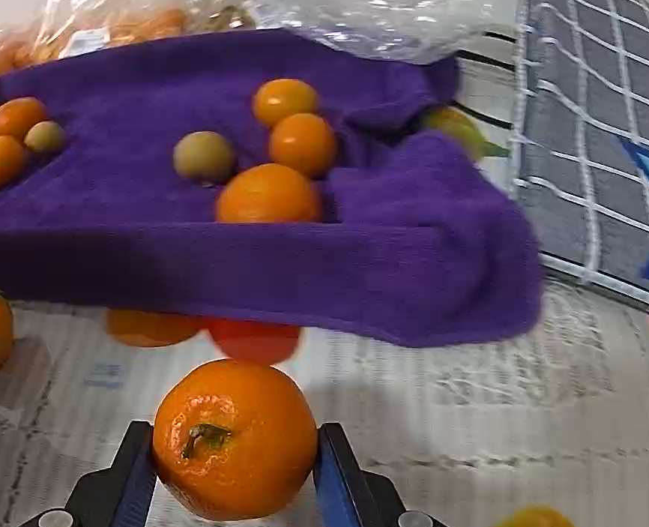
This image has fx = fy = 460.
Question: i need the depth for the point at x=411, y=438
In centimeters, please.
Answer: I'd estimate 14.3 cm.

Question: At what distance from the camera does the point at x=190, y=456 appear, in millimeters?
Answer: Somewhere near 90 mm.

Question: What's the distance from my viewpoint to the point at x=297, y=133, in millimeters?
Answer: The depth is 212 mm.

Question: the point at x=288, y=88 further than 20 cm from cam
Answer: yes

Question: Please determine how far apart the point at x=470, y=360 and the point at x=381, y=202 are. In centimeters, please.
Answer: roughly 6.6 cm

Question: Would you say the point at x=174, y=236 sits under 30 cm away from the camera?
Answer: yes

